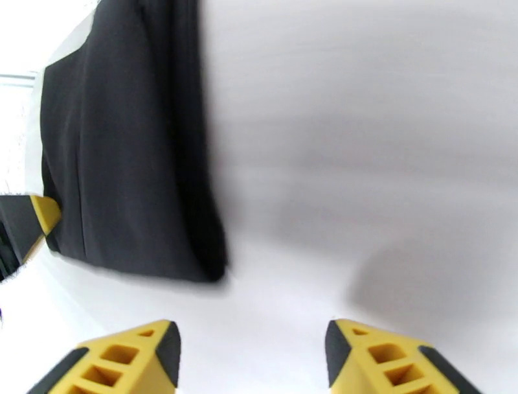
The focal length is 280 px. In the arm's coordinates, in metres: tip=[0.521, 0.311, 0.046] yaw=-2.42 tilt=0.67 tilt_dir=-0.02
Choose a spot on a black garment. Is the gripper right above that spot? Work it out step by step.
Black garment: at (130, 148)
Going straight down, the gripper lands at: (291, 309)
Error right in the picture ≈ -0.069 m
Error up in the picture ≈ 0.073 m
Picture right, in the arm's axes = (cos(yaw), sin(yaw)) = (cos(-2.42), sin(-2.42)) = (-0.751, -0.661)
Picture up, in the arm's axes = (-sin(yaw), cos(yaw)) = (0.661, -0.751)
Move = error right × picture right + error up × picture up = -0.069 × (-0.751, -0.661) + 0.073 × (0.661, -0.751) = (0.100, -0.009) m
Goal = tip + move = (0.521, 0.311) + (0.100, -0.009) = (0.621, 0.302) m
Distance to move = √(0.100² + (-0.009)²) = 0.100 m
Lined up (within 0.02 m)? 0.100 ≥ 0.02, so no
